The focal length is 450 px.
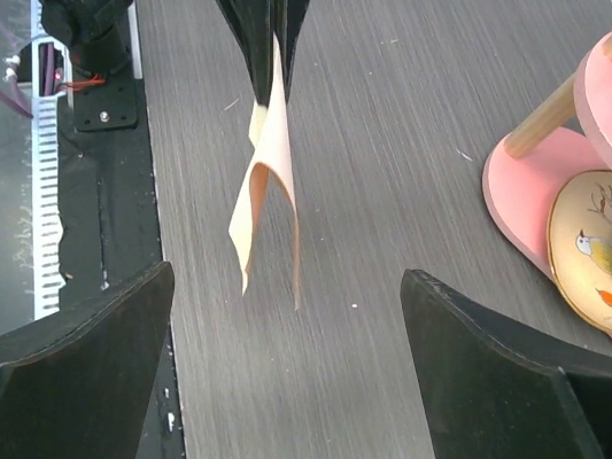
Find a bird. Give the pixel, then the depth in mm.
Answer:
(595,258), 492 mm

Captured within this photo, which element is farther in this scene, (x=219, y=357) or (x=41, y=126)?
(x=41, y=126)

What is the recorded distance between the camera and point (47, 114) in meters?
0.51

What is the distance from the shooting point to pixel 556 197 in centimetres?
49.3

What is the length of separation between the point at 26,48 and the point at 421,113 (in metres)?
0.49

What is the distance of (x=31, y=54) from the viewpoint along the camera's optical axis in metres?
0.53

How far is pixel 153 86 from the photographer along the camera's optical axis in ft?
1.76

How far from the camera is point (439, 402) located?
115 mm

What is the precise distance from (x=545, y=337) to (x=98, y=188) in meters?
0.48

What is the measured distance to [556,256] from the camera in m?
0.47

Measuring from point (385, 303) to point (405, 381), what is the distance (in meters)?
0.08

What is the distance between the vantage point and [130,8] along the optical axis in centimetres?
56.8

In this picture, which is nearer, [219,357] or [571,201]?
[219,357]

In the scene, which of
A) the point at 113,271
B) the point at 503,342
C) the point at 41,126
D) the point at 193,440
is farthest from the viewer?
the point at 41,126

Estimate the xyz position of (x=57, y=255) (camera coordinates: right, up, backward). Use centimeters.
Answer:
(-25.6, -2.7, -45.4)

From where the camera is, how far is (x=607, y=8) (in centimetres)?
67.2

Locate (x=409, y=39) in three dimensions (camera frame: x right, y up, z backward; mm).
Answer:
(140, 257, -607)

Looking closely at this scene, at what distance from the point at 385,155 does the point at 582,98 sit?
0.718ft
